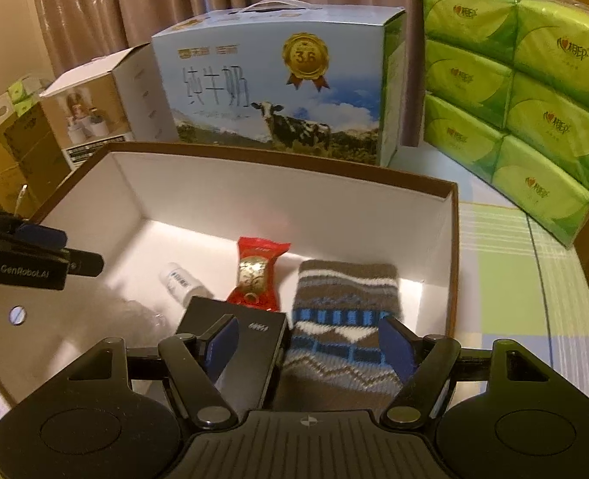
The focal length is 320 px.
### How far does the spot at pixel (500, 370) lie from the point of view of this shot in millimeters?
approximately 66 mm

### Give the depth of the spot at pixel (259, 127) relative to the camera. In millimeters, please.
approximately 344 mm

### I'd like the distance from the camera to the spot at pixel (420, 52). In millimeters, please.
approximately 808 mm

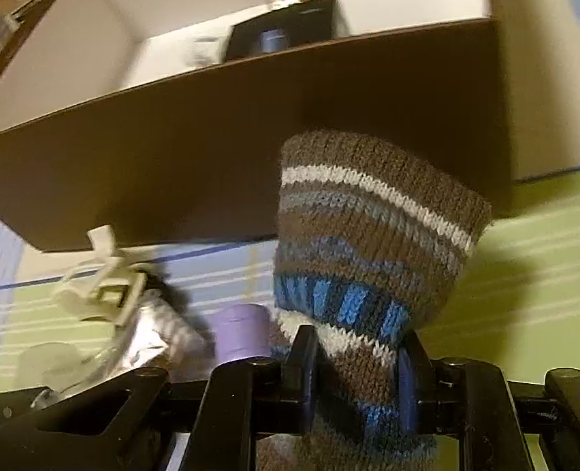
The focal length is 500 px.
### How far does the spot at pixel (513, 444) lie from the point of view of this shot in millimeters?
approximately 64 mm

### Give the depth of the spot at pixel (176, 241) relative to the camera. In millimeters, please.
approximately 310 mm

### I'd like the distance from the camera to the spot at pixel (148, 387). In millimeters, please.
approximately 90 mm

